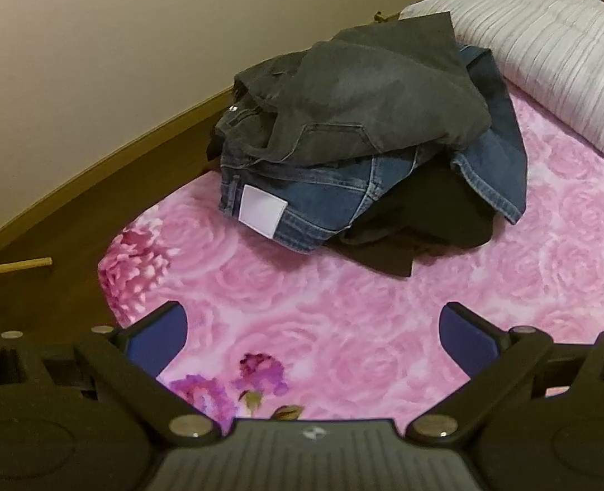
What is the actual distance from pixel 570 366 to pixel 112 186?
142.3 centimetres

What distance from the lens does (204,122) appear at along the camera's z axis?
4.743ft

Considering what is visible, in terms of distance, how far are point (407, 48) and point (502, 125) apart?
0.188 m

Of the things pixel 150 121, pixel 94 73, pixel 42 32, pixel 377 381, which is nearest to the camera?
pixel 377 381

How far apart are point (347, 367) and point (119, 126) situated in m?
1.149

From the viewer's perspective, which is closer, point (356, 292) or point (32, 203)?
point (356, 292)

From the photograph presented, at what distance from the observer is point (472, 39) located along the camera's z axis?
683 mm

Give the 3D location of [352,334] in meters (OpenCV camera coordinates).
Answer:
(0.052, 0.094, 0.433)

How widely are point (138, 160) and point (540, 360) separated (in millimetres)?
1436

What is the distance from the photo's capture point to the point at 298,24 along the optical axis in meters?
1.429

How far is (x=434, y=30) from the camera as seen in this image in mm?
528

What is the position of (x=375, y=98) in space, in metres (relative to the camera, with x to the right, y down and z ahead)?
(0.074, -0.148, 0.401)

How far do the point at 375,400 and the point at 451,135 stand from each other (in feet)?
0.930

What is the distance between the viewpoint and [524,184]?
0.496m

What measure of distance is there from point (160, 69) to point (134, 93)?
0.361ft

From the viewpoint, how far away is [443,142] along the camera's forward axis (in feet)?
1.366

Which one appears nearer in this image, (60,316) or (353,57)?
(353,57)

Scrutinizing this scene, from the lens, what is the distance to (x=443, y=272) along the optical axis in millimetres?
474

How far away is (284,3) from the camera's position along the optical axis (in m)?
1.316

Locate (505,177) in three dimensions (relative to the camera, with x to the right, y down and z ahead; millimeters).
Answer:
(255, -82, 477)

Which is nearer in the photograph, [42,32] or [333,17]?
[42,32]

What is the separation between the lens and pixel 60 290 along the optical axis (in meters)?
1.105

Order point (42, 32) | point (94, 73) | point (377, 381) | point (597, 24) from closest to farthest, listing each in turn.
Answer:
point (377, 381) < point (597, 24) < point (42, 32) < point (94, 73)
